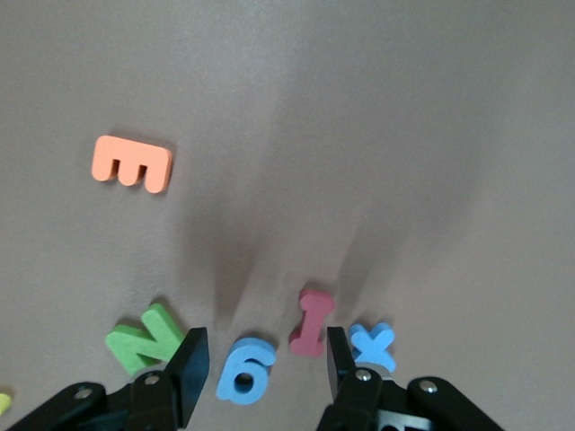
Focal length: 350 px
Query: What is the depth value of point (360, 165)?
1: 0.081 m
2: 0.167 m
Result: 2: 0.167 m
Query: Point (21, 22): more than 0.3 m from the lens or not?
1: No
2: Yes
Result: 1: No
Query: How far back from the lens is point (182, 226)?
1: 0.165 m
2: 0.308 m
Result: 1: 0.165 m
